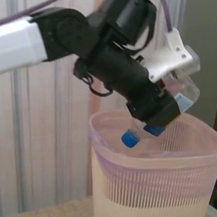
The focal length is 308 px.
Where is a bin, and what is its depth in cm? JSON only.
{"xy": [158, 204], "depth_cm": 53.5}
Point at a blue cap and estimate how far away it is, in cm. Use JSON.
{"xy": [129, 139], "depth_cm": 57.0}
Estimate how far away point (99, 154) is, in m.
0.559
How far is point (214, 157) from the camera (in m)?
0.514
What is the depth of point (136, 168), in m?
0.507
